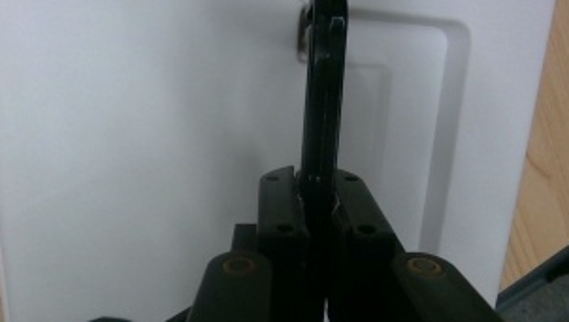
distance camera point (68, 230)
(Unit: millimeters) Roughly 137mm.
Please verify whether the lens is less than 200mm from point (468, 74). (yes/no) Yes.
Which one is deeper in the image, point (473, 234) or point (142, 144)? Point (473, 234).
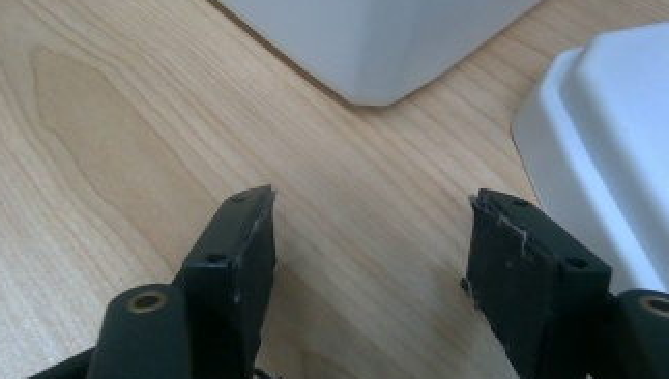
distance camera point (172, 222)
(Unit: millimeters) Roughly 115mm.
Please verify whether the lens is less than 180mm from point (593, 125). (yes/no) Yes.
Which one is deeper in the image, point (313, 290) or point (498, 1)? Point (498, 1).
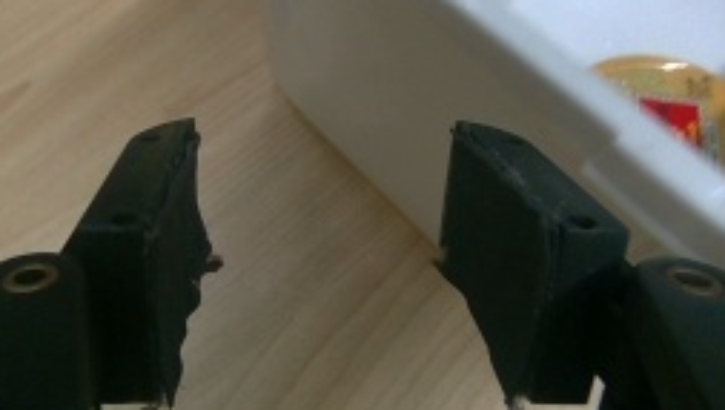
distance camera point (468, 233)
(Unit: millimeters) Roughly 100mm.
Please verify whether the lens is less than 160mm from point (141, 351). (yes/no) Yes.
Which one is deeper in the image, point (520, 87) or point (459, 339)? Point (459, 339).
